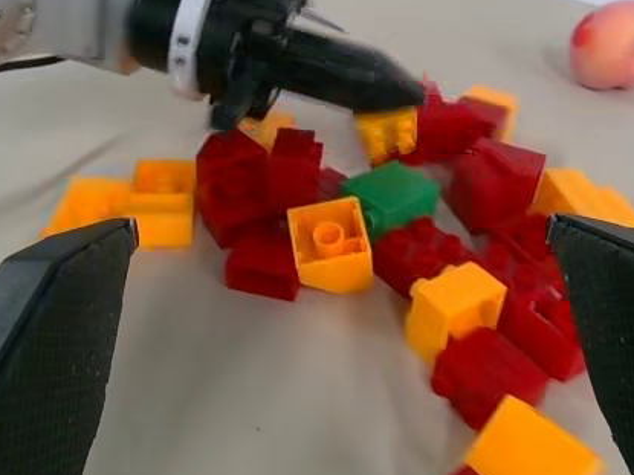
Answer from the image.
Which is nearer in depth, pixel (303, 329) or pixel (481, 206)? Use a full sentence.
Of pixel (303, 329) and pixel (481, 206), the camera is closer to pixel (303, 329).
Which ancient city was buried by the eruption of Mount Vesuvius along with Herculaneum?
Pompeii
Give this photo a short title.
Colourful toy bricks scattered on a table
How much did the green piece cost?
I can't tell its price from the photo.
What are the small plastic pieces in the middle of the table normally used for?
They are normally joined together to build things during play.
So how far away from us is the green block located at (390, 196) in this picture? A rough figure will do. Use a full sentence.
The camera depth at the green block located at (390, 196) is 28 cm.
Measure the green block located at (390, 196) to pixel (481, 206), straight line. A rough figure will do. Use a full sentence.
Between the green block located at (390, 196) and pixel (481, 206), the distance is 6 cm.
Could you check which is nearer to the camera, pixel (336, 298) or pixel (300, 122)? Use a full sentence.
Of the two, pixel (336, 298) and pixel (300, 122), the one nearest the camera is pixel (336, 298).
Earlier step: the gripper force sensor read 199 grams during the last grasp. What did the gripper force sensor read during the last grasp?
It read 199 grams during the last grasp.
